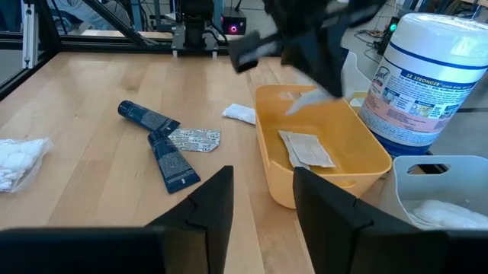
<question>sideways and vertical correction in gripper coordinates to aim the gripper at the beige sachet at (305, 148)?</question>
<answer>Right: 87 mm, down: 103 mm</answer>
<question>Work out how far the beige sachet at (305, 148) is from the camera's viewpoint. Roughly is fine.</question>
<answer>393 mm</answer>
